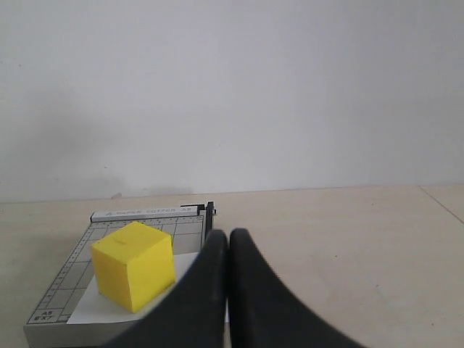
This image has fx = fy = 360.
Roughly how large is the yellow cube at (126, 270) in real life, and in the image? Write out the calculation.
Actual size ≈ 9.1 cm
Edges: (98, 286), (171, 246)
Size in pixels = √((171 - 98)² + (286 - 246)²) = 83 px
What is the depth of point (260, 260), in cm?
9.5
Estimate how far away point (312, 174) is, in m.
0.70
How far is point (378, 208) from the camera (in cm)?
62.2
